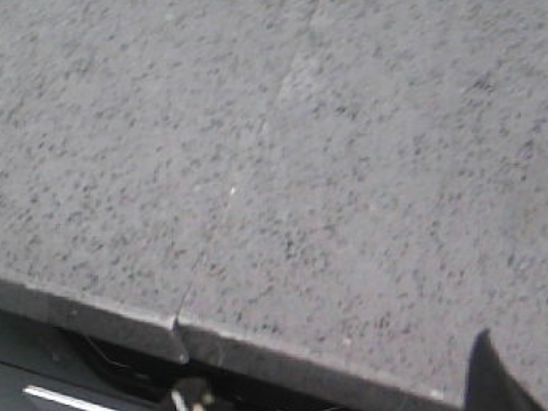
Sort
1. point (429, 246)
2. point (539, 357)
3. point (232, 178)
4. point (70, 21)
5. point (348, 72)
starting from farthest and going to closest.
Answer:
point (70, 21)
point (348, 72)
point (232, 178)
point (429, 246)
point (539, 357)

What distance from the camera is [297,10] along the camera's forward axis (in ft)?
1.193

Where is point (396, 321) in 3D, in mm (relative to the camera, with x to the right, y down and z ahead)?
(44, 42, 280)

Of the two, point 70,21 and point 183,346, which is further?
point 70,21

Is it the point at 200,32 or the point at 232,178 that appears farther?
the point at 200,32

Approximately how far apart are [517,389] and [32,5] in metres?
0.330

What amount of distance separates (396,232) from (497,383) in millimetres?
197

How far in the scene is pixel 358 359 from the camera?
0.895 ft

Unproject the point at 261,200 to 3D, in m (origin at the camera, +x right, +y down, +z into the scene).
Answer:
(-0.005, -0.002, 0.309)

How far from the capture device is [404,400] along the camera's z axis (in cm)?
27.1

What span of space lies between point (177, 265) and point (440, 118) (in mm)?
126

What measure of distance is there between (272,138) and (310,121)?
1.8 centimetres

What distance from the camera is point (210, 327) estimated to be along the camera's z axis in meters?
0.282

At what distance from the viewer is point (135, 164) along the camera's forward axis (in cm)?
32.3

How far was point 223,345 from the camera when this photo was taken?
0.936ft

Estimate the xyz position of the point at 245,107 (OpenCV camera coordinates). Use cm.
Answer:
(-1.2, -4.2, 33.5)

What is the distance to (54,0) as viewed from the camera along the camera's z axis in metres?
0.376

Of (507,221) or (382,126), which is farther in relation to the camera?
(382,126)

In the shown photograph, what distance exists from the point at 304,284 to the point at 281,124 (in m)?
0.075

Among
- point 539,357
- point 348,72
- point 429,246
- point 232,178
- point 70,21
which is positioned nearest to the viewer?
point 539,357

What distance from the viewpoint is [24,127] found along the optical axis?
0.337m

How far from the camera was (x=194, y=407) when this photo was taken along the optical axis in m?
0.101

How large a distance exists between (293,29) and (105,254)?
0.444 ft
